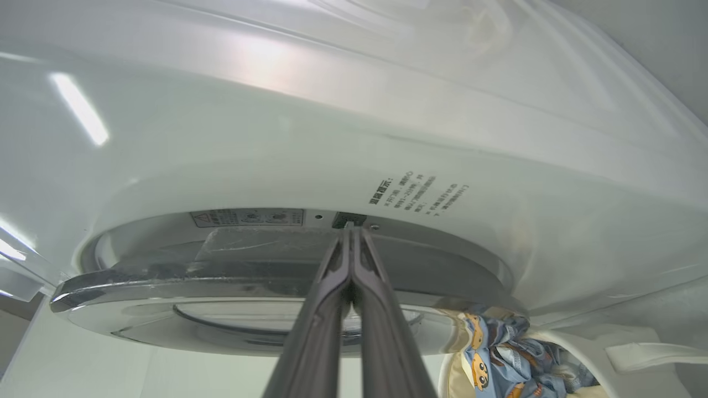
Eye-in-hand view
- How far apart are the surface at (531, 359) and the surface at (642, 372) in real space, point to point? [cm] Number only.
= 12.2
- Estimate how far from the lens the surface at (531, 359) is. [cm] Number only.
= 35.6
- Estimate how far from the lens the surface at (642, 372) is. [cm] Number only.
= 25.3
